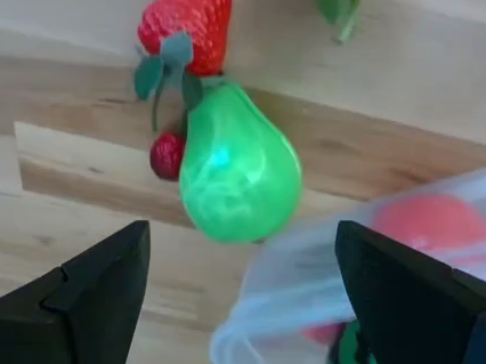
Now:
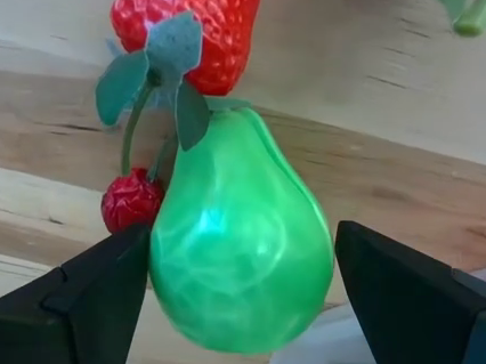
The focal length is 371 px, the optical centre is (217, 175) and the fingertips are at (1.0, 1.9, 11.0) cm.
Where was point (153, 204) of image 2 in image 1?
[179, 151]
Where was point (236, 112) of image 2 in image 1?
[223, 85]
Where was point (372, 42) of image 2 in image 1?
[311, 39]
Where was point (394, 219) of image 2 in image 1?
[338, 163]
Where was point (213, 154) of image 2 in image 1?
[212, 113]
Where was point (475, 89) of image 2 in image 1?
[382, 70]
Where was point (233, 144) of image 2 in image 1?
[224, 106]
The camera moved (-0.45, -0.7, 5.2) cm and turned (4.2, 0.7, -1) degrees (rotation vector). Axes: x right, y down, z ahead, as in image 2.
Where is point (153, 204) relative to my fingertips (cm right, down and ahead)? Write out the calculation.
Match in image 1: (179, 151)
Lens distortion: small
Without the rotation = (179, 151) rotated by (-4.2, -0.7, 1) degrees = (175, 178)
Disparity in y = 178 − 204 = -26 px
Pixels from centre = 178 − 175 = 3 px
Depth = (focal length × move down − pixels from centre × move ahead) ÷ disparity = (371 × (-0.7) − 3 × 5.2) ÷ (-26) = (-259.7 − 15.6) ÷ (-26) = -275.3 ÷ (-26) = 10.6 cm
Right of the camera = (x − centre x) × depth ÷ focal length = (153 − 217) × 10.6 ÷ 371 = -1.8 cm
Down from the camera = (y − centre y) × depth ÷ focal length = (204 − 175) × 10.6 ÷ 371 = 0.8 cm
Offset = (right, down, depth) − fingertips = (-1.8, 0.8, 10.6) − (1.0, 1.9, 11.0) = (-2.8, -1.1, -0.4) cm
Would the fingertips close on that exact spot? maybe
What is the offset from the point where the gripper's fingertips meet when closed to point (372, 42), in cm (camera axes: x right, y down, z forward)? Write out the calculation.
Match in image 1: (311, 39)
Lens distortion: small
Without the rotation = (311, 39) rotated by (-4.2, -0.7, 1) degrees = (306, 71)
Disparity in x = 306 − 372 = -66 px
Pixels from centre = 306 − 217 = 89 px
Depth = (focal length × move right − pixels from centre × move ahead) ÷ disparity = (371 × (-0.45) − 89 × 5.2) ÷ (-66) = (-166.95 − 462.8) ÷ (-66) = -629.75 ÷ (-66) = 9.5 cm
Right of the camera = (x − centre x) × depth ÷ focal length = (372 − 217) × 9.5 ÷ 371 = 4.0 cm
Down from the camera = (y − centre y) × depth ÷ focal length = (42 − 175) × 9.5 ÷ 371 = -3.4 cm
Offset = (right, down, depth) − fingertips = (4.0, -3.4, 9.5) − (1.0, 1.9, 11.0) = (3.0, -5.3, -1.5) cm
Would the fingertips close on that exact spot? no
